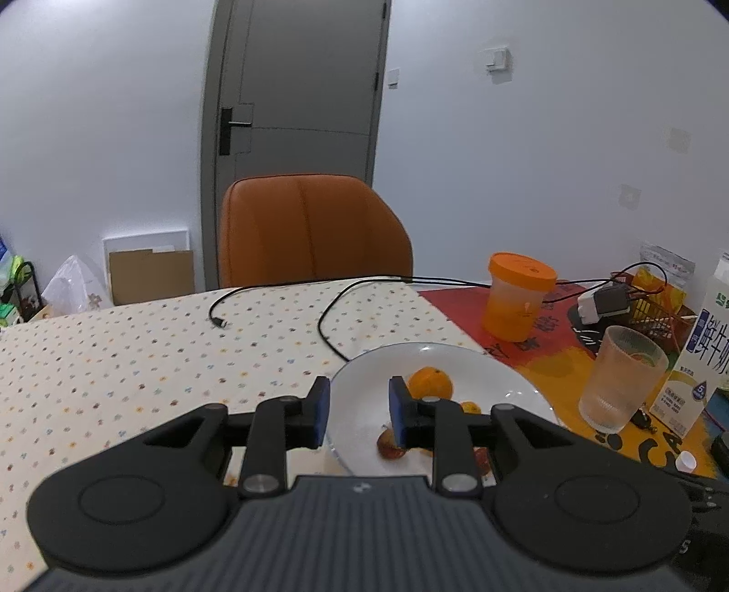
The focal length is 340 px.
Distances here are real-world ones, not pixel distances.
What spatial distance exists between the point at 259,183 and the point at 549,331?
0.597 m

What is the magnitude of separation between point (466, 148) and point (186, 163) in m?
1.229

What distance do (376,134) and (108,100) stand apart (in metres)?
1.393

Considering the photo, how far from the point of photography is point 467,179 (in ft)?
3.662

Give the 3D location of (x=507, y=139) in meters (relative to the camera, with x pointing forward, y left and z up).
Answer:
(0.903, -0.459, 0.521)

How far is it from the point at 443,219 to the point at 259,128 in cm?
95.2

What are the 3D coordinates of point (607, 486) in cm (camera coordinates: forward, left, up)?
(4.8, -5.1, -3.7)

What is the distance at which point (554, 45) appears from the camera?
632mm

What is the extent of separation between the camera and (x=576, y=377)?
387 mm

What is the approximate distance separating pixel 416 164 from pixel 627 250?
3.243ft

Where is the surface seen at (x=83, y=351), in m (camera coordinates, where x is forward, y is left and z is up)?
(0.317, 0.350, -0.059)

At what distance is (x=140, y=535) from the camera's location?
0.038 m

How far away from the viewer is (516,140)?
0.874 m

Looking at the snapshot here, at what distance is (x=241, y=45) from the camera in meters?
1.161

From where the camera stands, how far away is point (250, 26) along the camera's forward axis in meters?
1.126

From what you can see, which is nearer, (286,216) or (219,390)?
(219,390)

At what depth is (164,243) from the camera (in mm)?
1431

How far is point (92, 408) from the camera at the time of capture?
0.814ft

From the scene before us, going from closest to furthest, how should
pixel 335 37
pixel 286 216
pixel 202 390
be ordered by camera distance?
pixel 202 390
pixel 286 216
pixel 335 37

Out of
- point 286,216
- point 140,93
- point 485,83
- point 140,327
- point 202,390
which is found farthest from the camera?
point 140,93

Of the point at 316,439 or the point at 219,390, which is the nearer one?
the point at 316,439

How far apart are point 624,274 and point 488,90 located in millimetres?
746

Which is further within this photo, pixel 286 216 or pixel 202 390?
pixel 286 216
